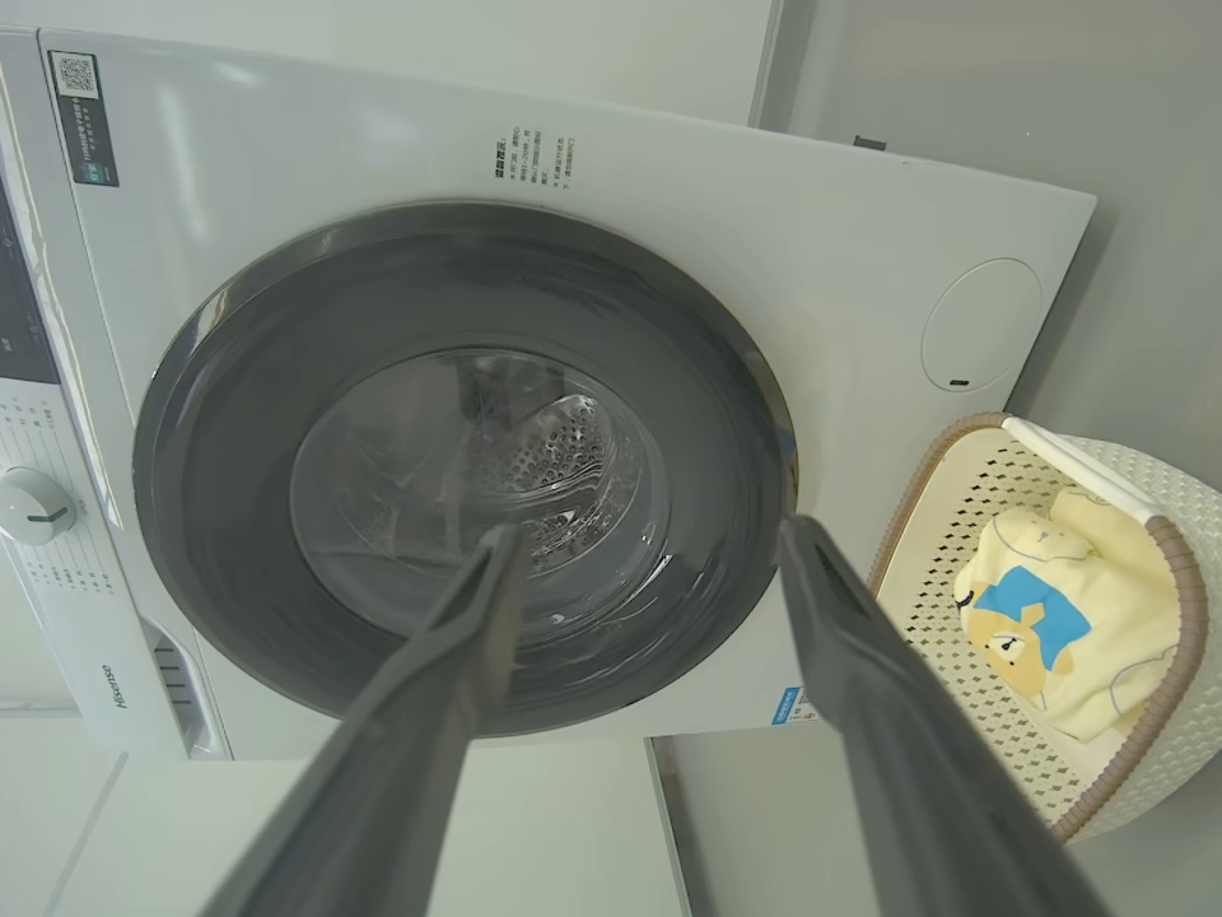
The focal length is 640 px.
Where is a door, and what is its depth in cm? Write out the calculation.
Location: (227, 447)
Edge pixels: (138, 426), (789, 505)
Apparent size = sqrt((789 - 138)^2 + (505 - 426)^2) = 656 px
Actual size ≈ 45.8 cm
Distance from the camera = focal length * actual size / apparent size = 640 * 45.8 / 656 = 44.7 cm
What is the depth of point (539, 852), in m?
1.24
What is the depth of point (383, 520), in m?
0.53
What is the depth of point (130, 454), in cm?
42.4
